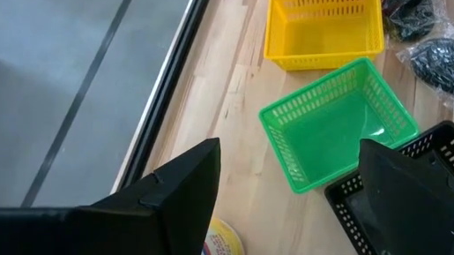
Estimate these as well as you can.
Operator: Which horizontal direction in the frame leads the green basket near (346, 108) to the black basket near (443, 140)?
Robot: right
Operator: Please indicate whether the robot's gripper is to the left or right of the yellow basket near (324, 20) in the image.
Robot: left
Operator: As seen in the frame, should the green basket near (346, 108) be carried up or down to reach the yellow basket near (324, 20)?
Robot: up
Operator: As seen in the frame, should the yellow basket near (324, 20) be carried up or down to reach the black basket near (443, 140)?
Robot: down
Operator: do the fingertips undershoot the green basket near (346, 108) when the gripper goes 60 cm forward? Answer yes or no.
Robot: no
